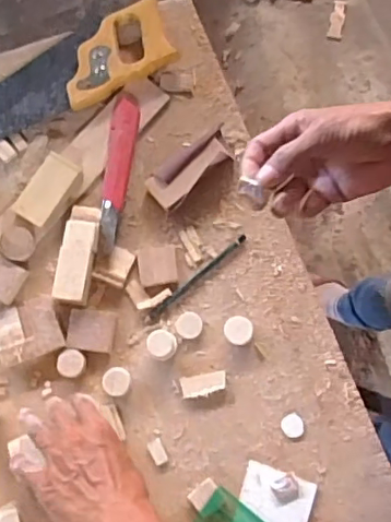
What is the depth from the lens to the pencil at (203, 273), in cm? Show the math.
Edges: (148, 317), (246, 240)
Real size across the view ≈ 13.8 cm
Apparent size = √((246 - 148)² + (317 - 240)²) = 125 px
Focal length ≈ 610 px
Depth = focal length × real size / apparent size = 610 × 13.8 / 125 = 67.3 cm
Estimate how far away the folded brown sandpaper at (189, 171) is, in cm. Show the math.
Edges: (153, 200), (224, 139)
Real size across the view ≈ 10.7 cm
Apparent size = √((224 - 153)² + (200 - 139)²) = 94 px
Depth = focal length × real size / apparent size = 610 × 10.7 / 94 = 69.4 cm
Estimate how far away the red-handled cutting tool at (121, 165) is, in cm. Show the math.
Edges: (130, 93), (104, 256)
Real size across the view ≈ 19.1 cm
Apparent size = √((130 - 104)² + (256 - 93)²) = 165 px
Depth = focal length × real size / apparent size = 610 × 19.1 / 165 = 70.6 cm
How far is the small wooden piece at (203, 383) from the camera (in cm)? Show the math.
Edges: (180, 391), (227, 382)
Real size across the view ≈ 5.0 cm
Apparent size = √((227 - 180)² + (391 - 382)²) = 48 px
Depth = focal length × real size / apparent size = 610 × 5.0 / 48 = 63.5 cm
